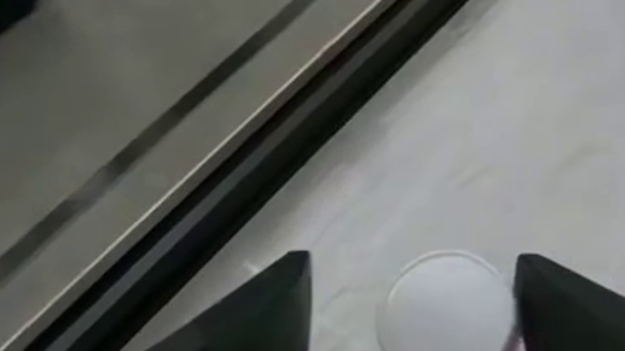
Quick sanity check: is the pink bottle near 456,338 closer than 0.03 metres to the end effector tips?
yes
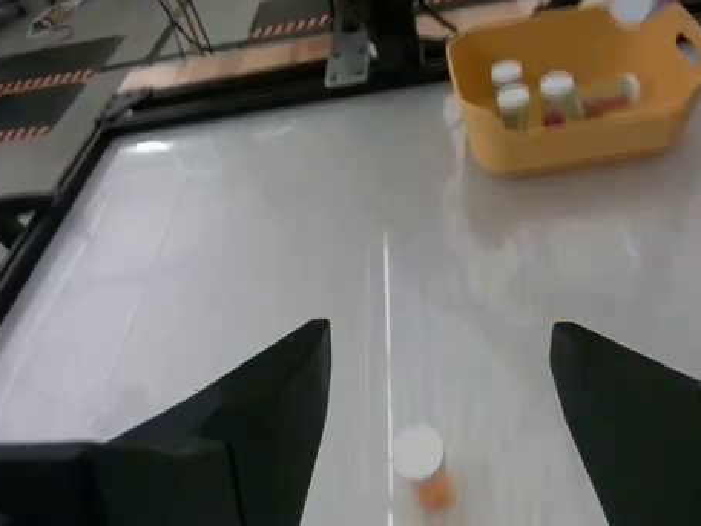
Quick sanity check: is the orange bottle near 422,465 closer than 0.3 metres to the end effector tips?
yes
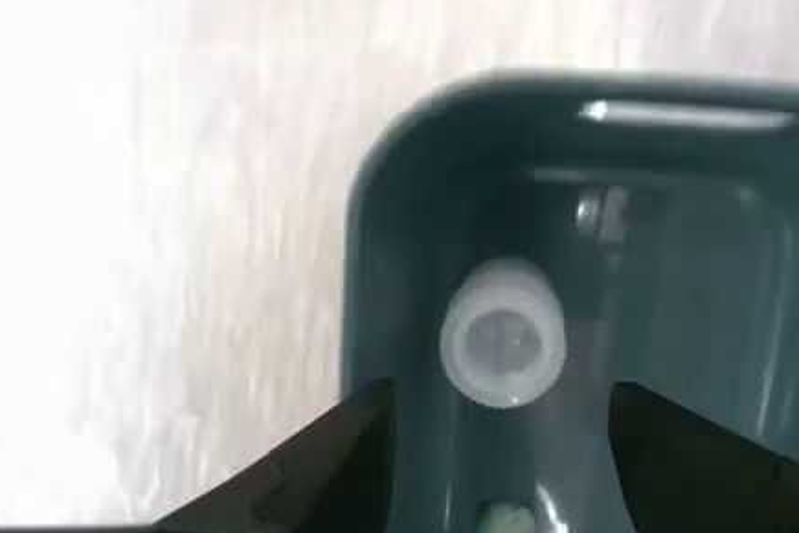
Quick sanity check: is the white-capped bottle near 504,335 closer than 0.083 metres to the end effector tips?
yes
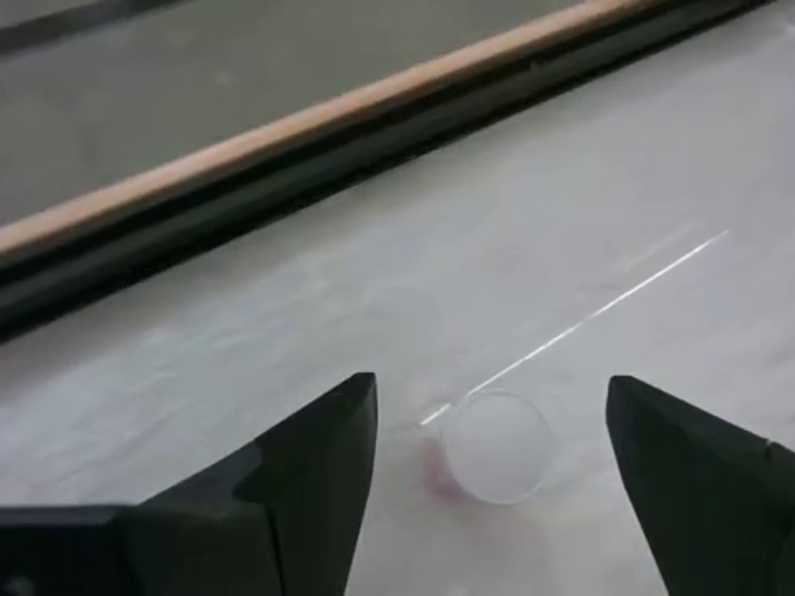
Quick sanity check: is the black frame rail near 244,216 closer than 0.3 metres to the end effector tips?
yes
